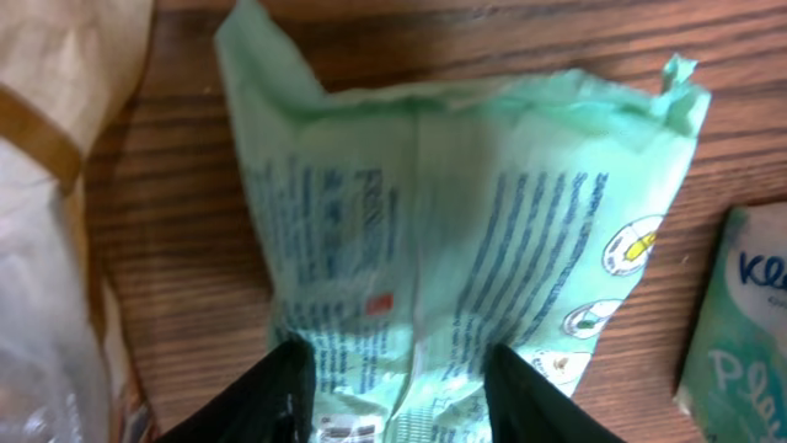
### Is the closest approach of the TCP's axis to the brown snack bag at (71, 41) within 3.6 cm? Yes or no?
no

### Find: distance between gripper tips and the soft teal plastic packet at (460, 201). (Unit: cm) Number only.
4.5

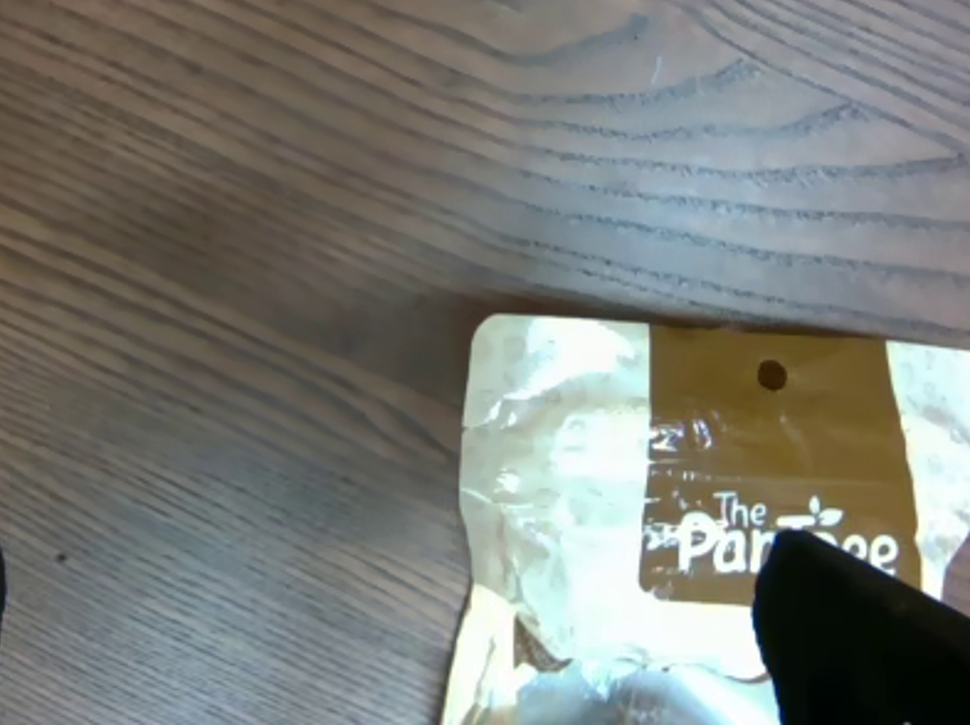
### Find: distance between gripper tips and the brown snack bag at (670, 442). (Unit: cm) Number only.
12.0

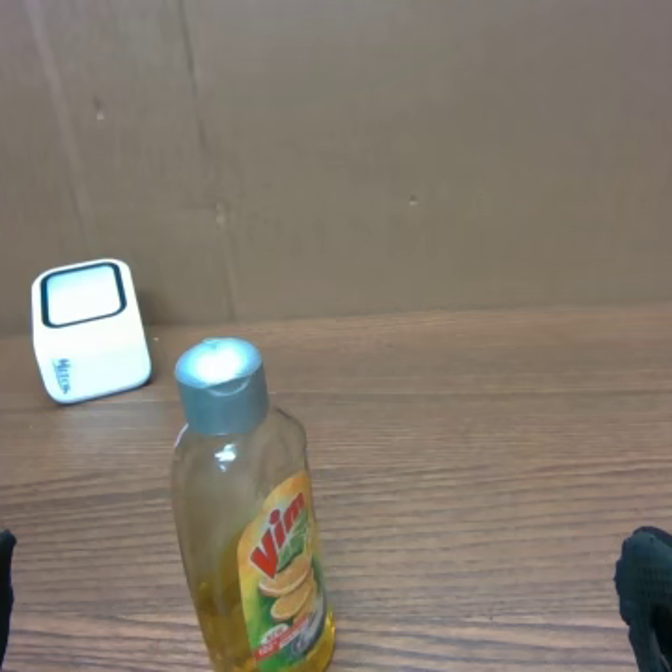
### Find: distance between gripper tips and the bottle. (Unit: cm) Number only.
13.4

